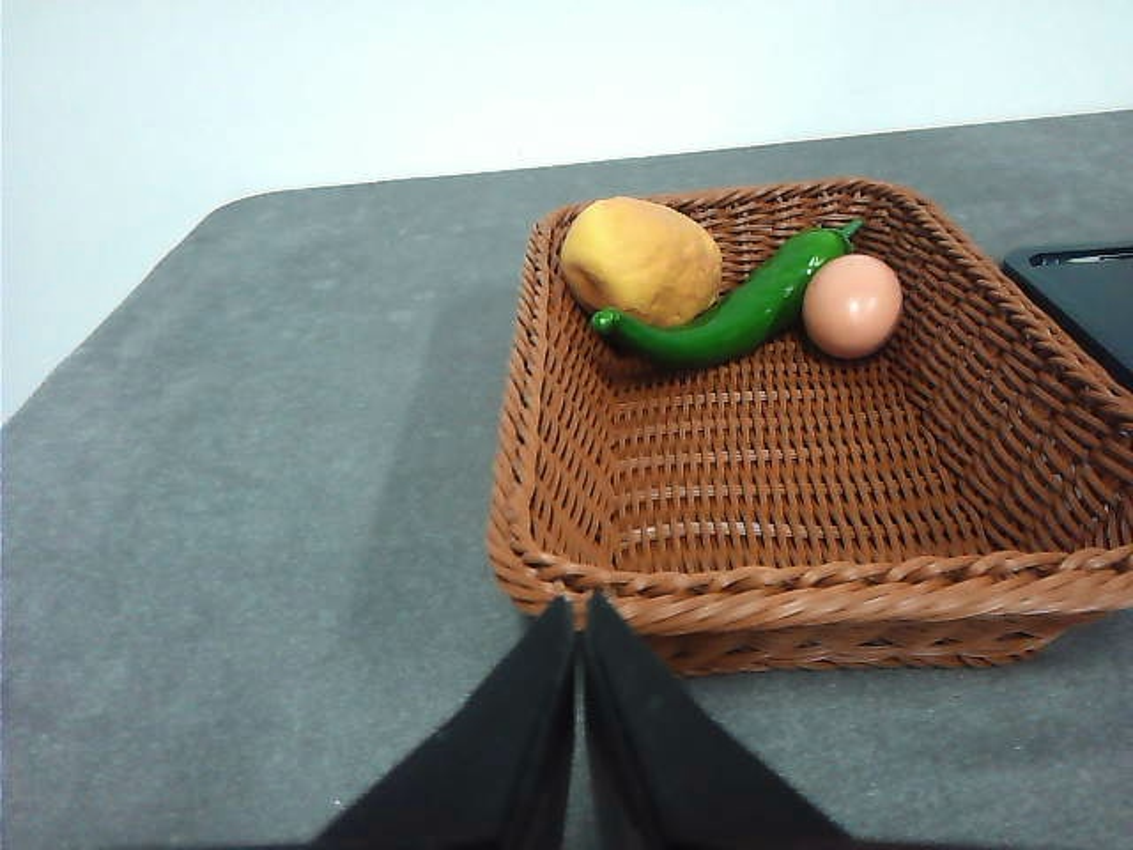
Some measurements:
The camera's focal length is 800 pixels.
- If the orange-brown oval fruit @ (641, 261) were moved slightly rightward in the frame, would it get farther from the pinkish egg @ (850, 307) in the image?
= no
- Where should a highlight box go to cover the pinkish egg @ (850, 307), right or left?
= right
